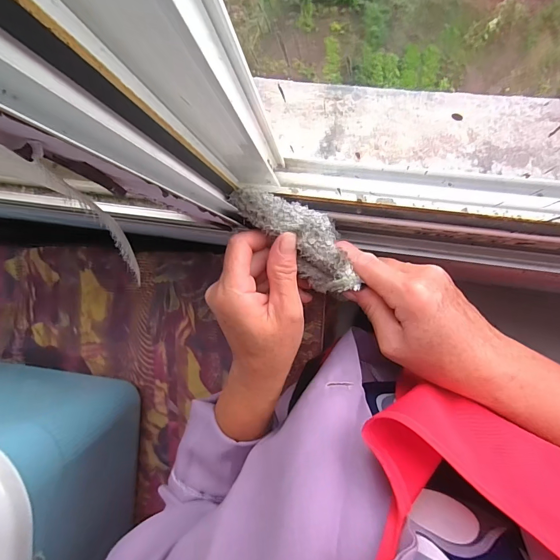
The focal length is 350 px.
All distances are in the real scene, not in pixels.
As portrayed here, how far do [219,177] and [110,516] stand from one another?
574 millimetres

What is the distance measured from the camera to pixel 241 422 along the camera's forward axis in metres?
0.291

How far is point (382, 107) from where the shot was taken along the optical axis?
0.331 meters

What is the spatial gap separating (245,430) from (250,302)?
4.81 inches

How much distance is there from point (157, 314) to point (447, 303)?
0.553 meters

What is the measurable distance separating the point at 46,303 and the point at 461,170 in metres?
0.736

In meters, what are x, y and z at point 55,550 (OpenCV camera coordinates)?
(-0.256, 0.309, 0.400)

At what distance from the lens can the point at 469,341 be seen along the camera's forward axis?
0.225 metres

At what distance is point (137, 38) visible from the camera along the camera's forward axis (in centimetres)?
13.0

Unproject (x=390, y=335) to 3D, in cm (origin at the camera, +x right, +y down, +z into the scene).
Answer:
(7.8, 3.9, 24.7)

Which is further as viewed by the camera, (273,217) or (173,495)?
(173,495)

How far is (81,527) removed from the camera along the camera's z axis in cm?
45.8

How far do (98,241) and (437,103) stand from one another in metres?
0.572

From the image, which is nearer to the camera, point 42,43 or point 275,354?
point 42,43

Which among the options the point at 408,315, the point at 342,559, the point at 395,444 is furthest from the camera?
the point at 408,315

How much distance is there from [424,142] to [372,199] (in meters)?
0.107

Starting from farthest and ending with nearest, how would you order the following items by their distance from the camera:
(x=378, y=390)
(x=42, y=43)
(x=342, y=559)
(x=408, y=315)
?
(x=378, y=390)
(x=408, y=315)
(x=342, y=559)
(x=42, y=43)

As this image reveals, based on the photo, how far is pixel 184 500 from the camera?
12.55 inches

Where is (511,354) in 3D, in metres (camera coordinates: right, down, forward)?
(0.152, 0.049, 0.230)

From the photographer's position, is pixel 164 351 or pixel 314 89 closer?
pixel 314 89

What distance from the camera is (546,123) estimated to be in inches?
12.35

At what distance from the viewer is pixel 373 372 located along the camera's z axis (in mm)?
331

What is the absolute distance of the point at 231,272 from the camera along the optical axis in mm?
243
